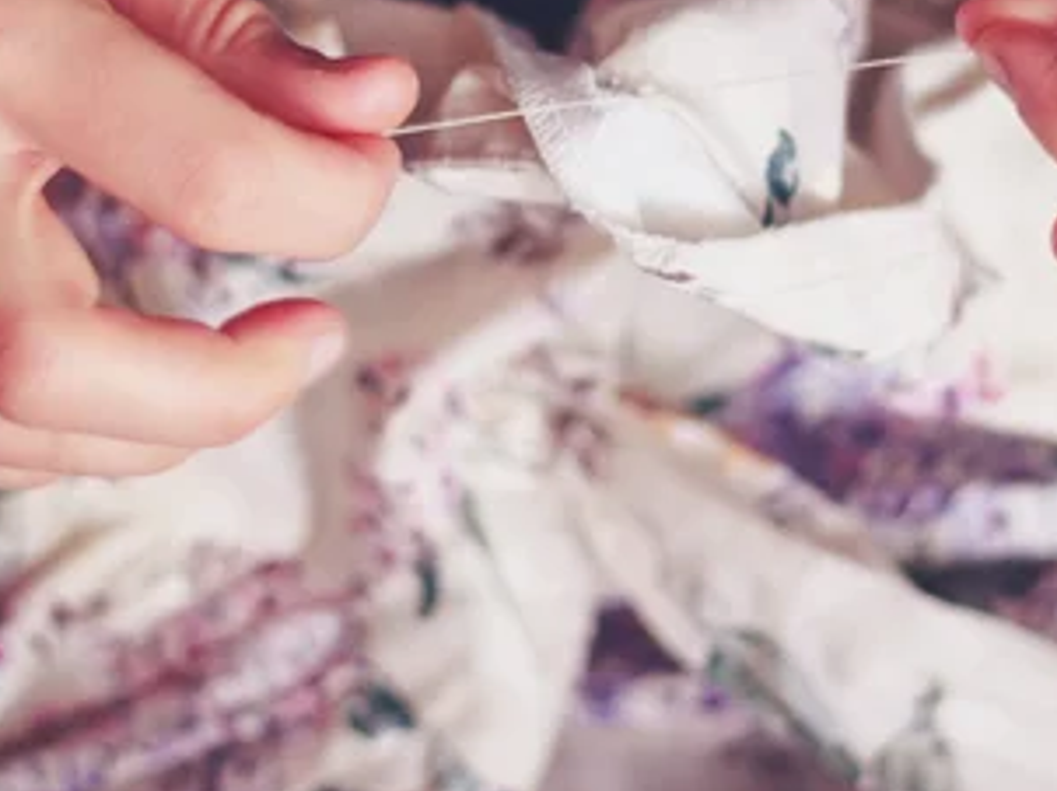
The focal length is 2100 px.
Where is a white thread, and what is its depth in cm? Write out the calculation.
Pixel: (614, 99)
Endpoints: (390, 134), (936, 50)
Apparent span = √((936 − 390)² + (134 − 50)²) = 552 px
True span ≈ 9.3 cm
Depth = focal length × true span / apparent span = 2100 × 9.3 / 552 = 35.4 cm
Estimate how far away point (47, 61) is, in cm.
30.5
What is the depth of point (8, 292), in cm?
30.9
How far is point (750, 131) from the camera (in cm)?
36.3
